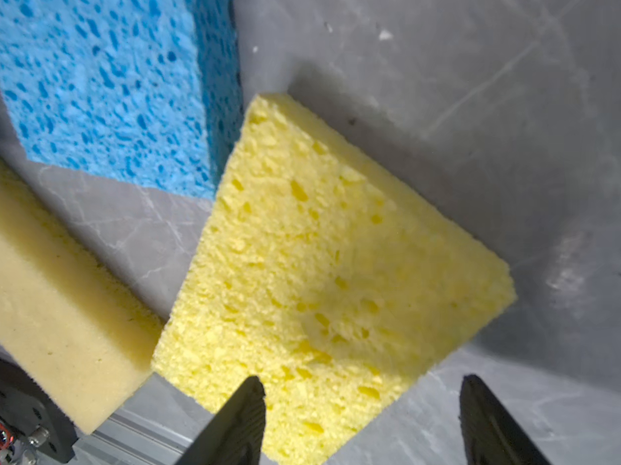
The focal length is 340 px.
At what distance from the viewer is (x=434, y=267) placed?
0.258ft

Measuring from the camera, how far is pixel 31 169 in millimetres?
156

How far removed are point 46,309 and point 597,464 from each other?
208 millimetres

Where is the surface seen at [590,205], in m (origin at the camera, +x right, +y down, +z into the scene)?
(0.067, -0.006, 0.071)

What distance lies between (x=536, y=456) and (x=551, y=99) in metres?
0.069

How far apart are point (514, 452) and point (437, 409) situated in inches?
2.29

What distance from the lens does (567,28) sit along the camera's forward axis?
59mm

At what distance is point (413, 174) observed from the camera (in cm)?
8.7

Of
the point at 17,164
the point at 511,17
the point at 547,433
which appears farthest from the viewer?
the point at 17,164

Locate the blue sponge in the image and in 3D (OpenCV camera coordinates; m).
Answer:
(102, 42), at (-0.052, -0.046, 0.091)

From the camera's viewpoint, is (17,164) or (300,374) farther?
(17,164)

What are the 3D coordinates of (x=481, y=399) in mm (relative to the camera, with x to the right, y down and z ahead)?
(42, 38, 79)

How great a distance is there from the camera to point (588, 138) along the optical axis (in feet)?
0.214

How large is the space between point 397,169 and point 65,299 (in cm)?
13.8

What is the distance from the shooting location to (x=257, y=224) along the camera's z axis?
96 mm

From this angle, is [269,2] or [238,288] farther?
[238,288]

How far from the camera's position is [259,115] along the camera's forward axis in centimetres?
8.0

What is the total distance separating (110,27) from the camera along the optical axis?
0.289 feet
